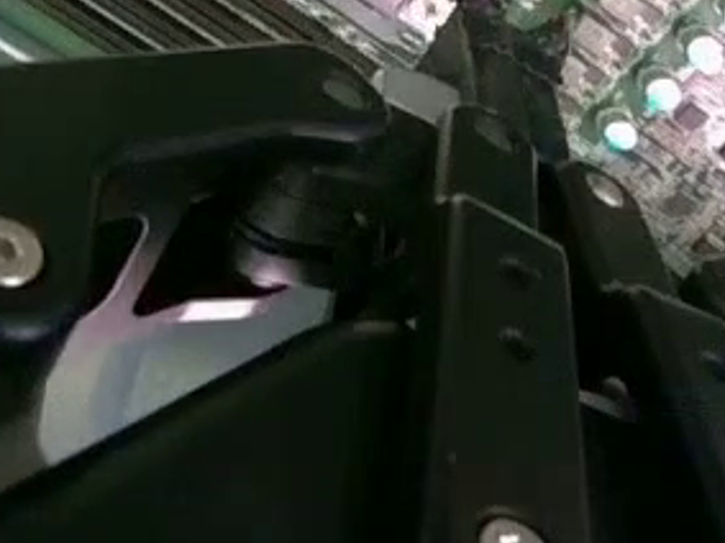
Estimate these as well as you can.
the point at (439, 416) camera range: 7.3 cm
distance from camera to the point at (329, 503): 7.3 cm
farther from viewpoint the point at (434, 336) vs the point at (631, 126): The point at (631, 126)
